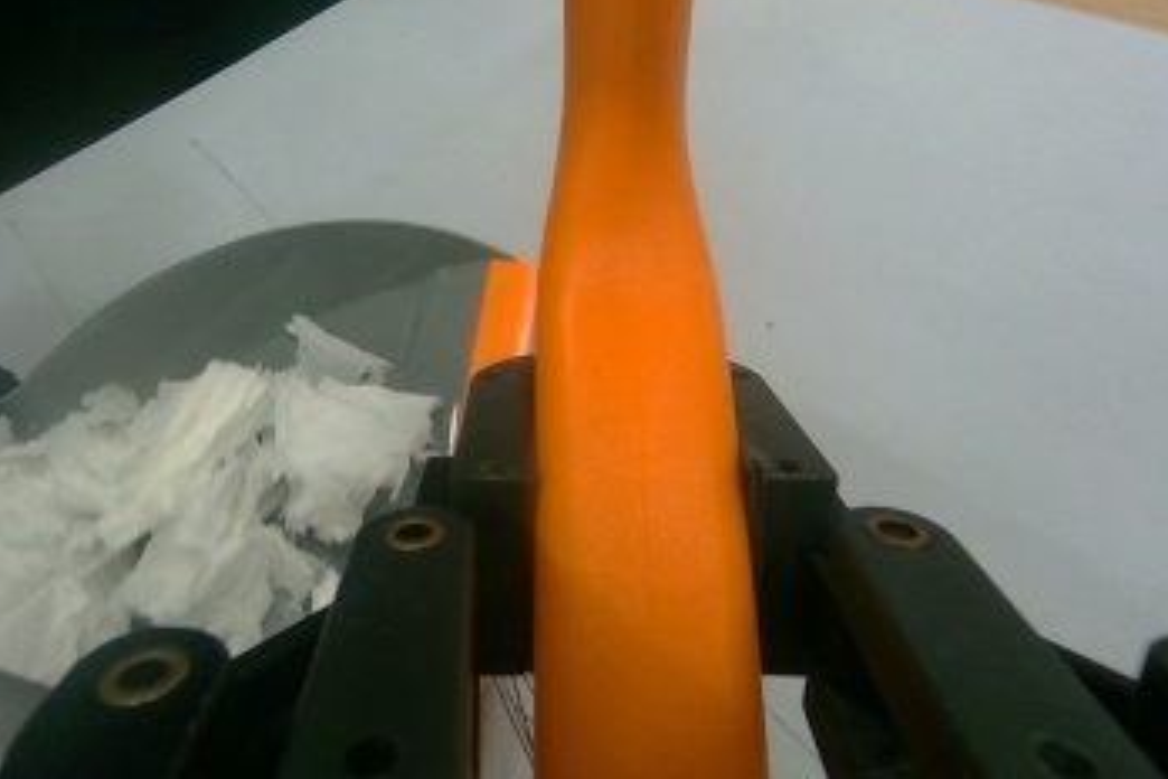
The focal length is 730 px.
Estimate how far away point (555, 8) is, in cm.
37.7
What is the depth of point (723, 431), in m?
0.08
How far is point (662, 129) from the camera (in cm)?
9.9
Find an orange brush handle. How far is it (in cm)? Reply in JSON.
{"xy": [649, 646], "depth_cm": 7.1}
